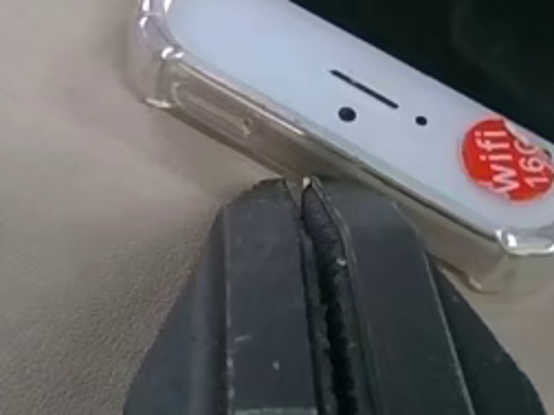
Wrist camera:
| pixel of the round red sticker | [513, 161] |
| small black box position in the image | not in this picture |
